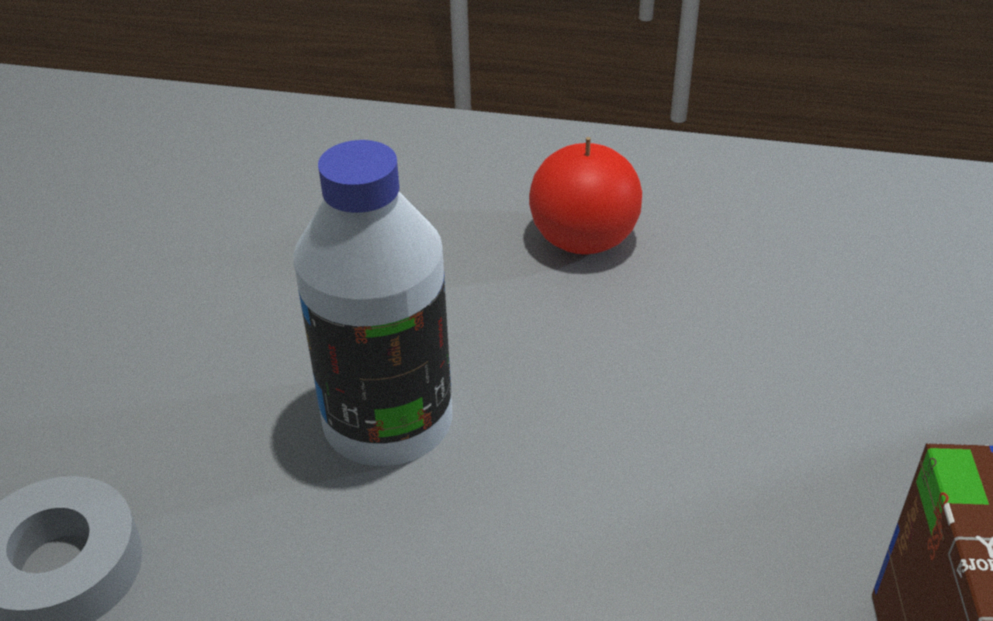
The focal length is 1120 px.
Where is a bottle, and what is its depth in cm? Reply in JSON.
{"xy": [375, 311], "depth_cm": 43.5}
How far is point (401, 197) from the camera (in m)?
0.44
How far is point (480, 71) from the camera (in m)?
2.11
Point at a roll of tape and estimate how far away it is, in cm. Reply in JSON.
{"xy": [88, 572], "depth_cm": 43.3}
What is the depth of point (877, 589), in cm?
43.2
